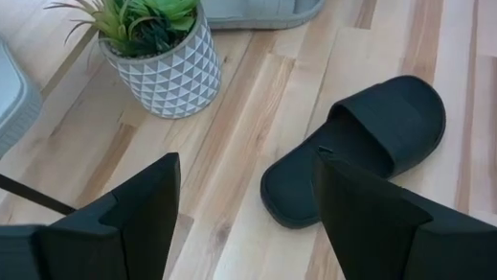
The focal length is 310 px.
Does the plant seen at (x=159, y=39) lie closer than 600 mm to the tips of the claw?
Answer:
Yes.
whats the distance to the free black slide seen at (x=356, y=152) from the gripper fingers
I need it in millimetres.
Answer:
260
